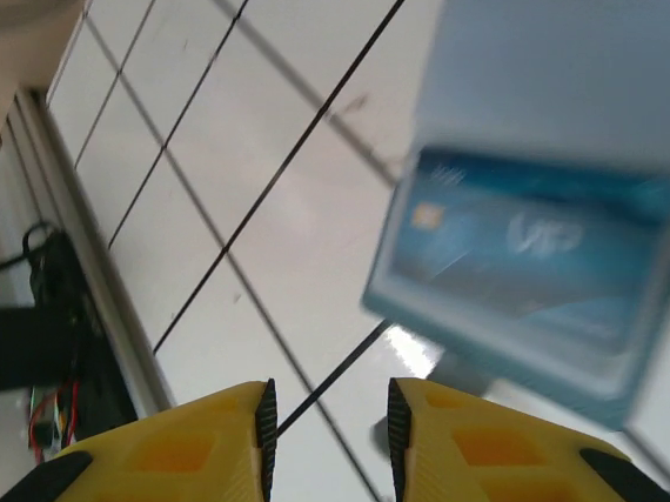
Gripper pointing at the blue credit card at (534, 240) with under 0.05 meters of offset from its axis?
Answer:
nope
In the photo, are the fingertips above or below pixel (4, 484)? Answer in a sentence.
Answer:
The fingertips appear above pixel (4, 484) in the photo.
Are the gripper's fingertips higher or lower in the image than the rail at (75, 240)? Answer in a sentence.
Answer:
In the image, the gripper's fingertips appear lower than the rail at (75, 240).
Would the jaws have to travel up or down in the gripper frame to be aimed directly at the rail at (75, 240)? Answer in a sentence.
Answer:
Move down.
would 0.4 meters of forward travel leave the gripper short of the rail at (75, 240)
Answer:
nope
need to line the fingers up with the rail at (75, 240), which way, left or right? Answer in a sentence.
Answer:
It's left for the rail at (75, 240).
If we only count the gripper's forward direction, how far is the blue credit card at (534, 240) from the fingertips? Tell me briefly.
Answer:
0.069 meters along the approach axis.
